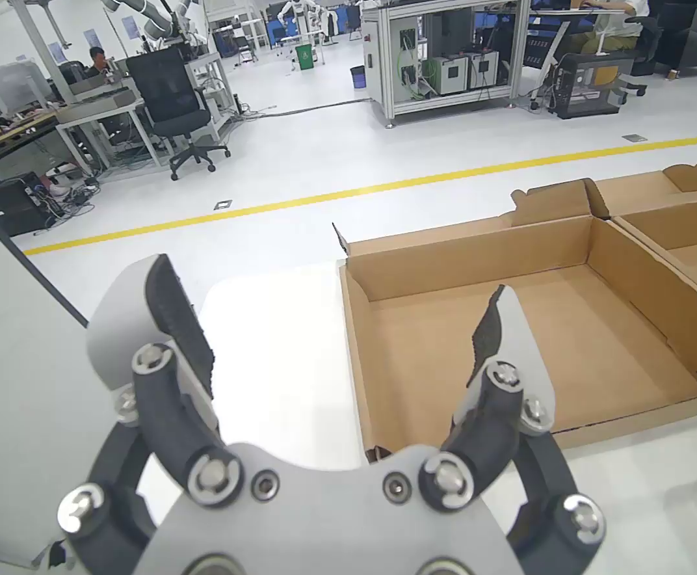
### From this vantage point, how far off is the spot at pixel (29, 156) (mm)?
The z-distance from the camera to the spot at pixel (29, 156) is 2680 millimeters.

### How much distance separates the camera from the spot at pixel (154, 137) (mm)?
In camera coordinates, the spot at pixel (154, 137) has a depth of 3148 millimeters.

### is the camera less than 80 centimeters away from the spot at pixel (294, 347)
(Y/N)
Y

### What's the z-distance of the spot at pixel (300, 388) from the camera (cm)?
The spot at pixel (300, 388) sits 34.6 centimeters from the camera.

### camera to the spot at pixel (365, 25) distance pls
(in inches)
The spot at pixel (365, 25) is at a depth of 104.1 inches.

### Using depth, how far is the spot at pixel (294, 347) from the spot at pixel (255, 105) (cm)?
distance from the spot at pixel (294, 347) to the spot at pixel (255, 105) is roughly 473.0 centimeters

